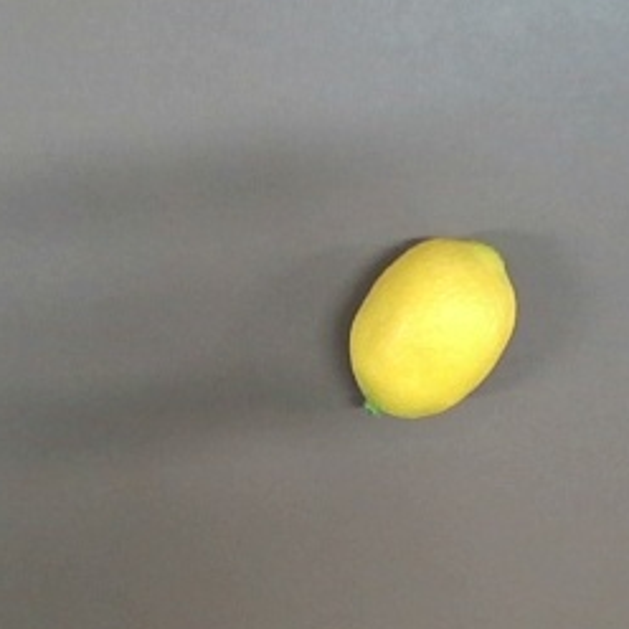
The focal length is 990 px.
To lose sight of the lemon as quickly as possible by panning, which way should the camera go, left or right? left
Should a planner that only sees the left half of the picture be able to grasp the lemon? no
